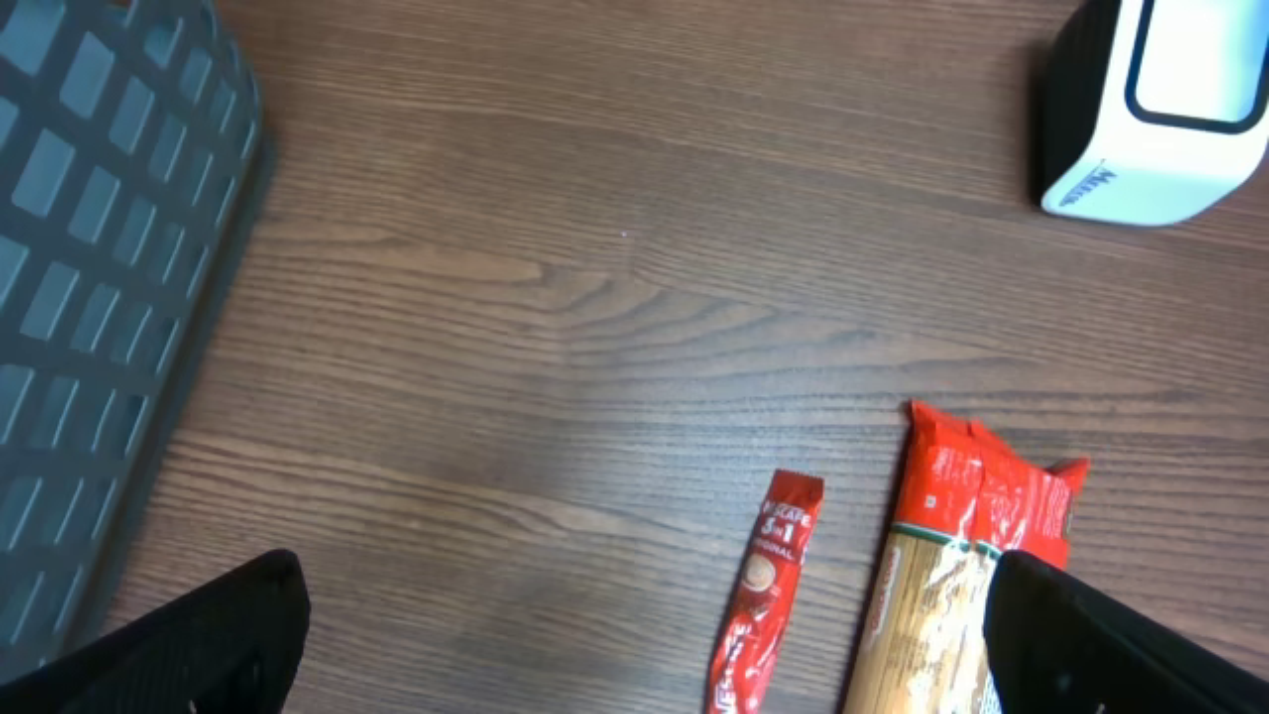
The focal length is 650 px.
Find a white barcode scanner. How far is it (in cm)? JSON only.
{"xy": [1156, 92], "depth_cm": 32.0}
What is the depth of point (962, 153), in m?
0.385
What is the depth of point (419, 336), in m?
0.342
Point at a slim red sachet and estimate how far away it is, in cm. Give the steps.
Pixel: (742, 665)
Edge pixels: (737, 587), (792, 604)
Size in pixels = √((792 − 737)² + (604 − 587)²) = 58 px
Real size ≈ 2.7 cm
Depth = focal length × real size ÷ size in pixels = 650 × 2.7 ÷ 58 = 30.3 cm
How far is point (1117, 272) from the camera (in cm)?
37.3
